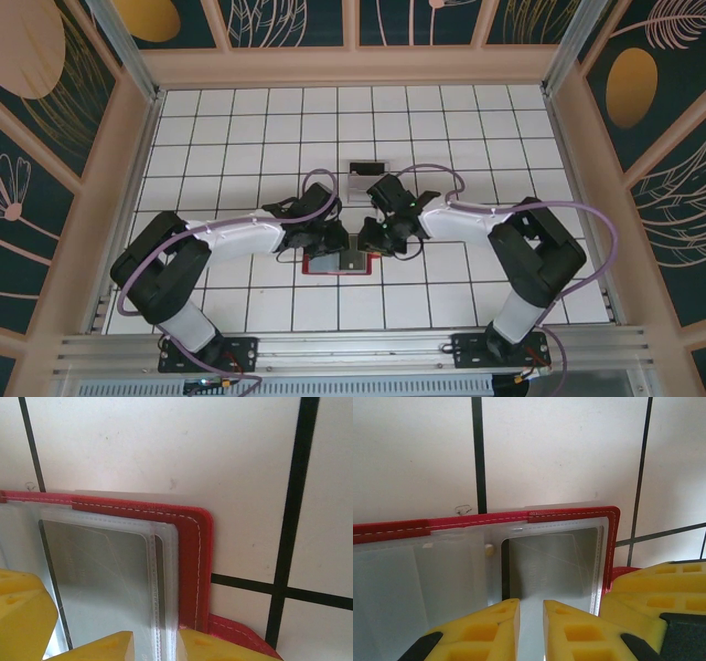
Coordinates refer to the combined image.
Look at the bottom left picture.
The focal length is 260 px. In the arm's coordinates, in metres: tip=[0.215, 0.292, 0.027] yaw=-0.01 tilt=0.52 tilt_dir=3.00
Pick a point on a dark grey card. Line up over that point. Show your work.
Dark grey card: at (104, 579)
Where the gripper would land: (167, 627)
Offset right in the image ≈ -0.030 m
Offset up in the image ≈ 0.015 m
Image right, in the arm's axes = (cos(yaw), sin(yaw)) = (cos(-0.01), sin(-0.01)) = (1.000, -0.010)
Image up, in the arm's axes = (-sin(yaw), cos(yaw)) = (0.010, 1.000)
Move = offset right × image right + offset up × image up = -0.030 × (1.000, -0.010) + 0.015 × (0.010, 1.000) = (-0.030, 0.015) m
Target = tip + move = (0.215, 0.292) + (-0.030, 0.015) = (0.185, 0.307) m
Length of the move = √((-0.030)² + 0.015²) = 0.034 m
Lined up to begin with (within 0.02 m)? 0.034 ≥ 0.02, so no
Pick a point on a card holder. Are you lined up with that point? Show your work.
Card holder: at (192, 553)
Where the gripper would land: (167, 627)
Offset right in the image ≈ 0.008 m
Offset up in the image ≈ 0.032 m
Image right, in the arm's axes = (cos(yaw), sin(yaw)) = (cos(-0.01), sin(-0.01)) = (1.000, -0.010)
Image up, in the arm's axes = (-sin(yaw), cos(yaw)) = (0.010, 1.000)
Move = offset right × image right + offset up × image up = 0.008 × (1.000, -0.010) + 0.032 × (0.010, 1.000) = (0.008, 0.032) m
Target = tip + move = (0.215, 0.292) + (0.008, 0.032) = (0.223, 0.324) m
Length of the move = √(0.008² + 0.032²) = 0.033 m
Lined up (within 0.02 m)? 0.033 ≥ 0.02, so no
